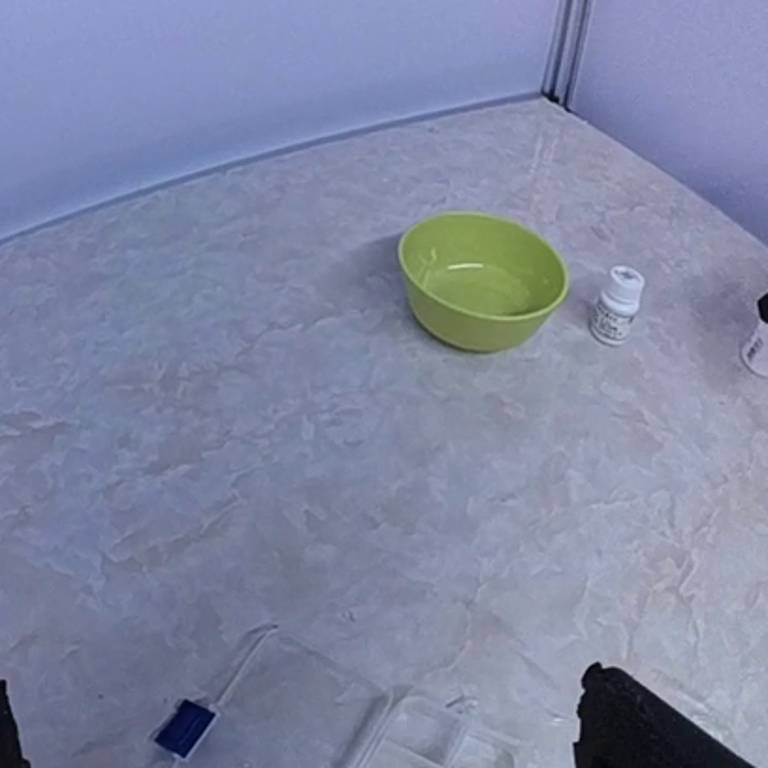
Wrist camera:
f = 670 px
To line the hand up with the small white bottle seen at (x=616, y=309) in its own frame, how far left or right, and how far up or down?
Right by 22.1 centimetres / down by 4.4 centimetres
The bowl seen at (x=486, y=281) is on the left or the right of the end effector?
Right
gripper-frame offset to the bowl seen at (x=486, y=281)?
Right by 13.9 centimetres / down by 4.3 centimetres / forward by 37.8 centimetres
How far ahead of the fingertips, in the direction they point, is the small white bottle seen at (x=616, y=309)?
33.0 centimetres
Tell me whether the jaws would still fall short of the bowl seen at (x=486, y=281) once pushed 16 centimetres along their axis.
Yes
